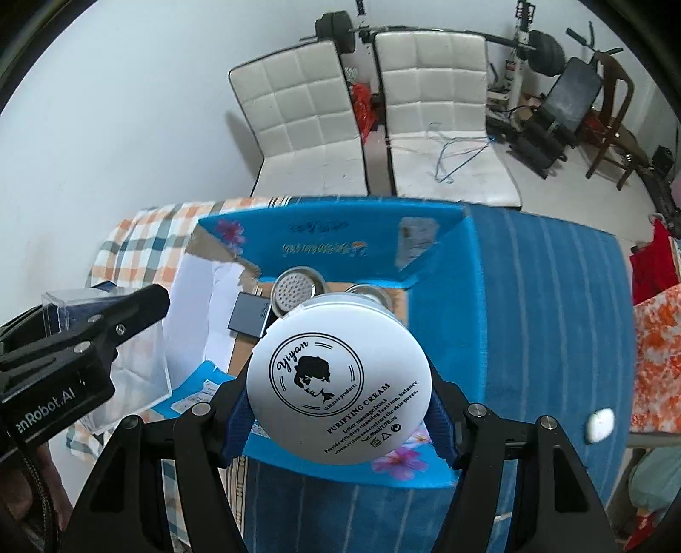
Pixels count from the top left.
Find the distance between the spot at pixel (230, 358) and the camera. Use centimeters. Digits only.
33.8

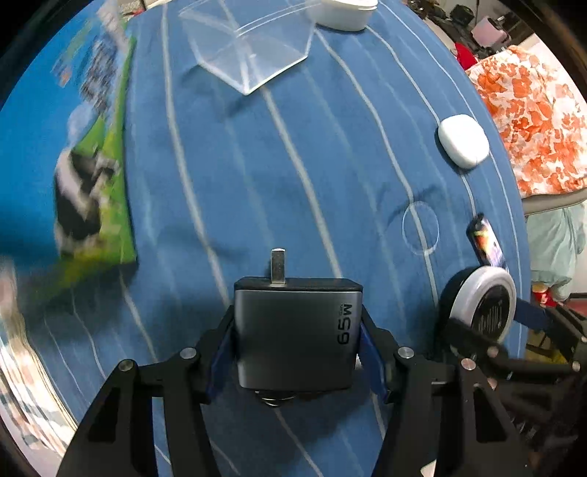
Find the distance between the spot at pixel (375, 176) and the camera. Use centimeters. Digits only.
13.1

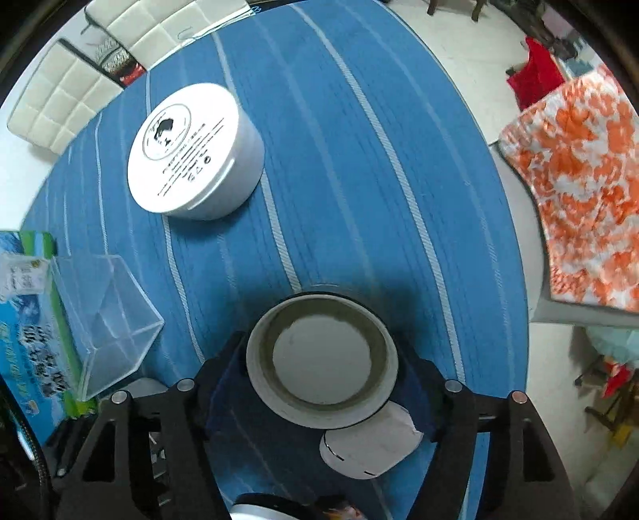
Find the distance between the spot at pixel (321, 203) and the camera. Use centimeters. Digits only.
11.6

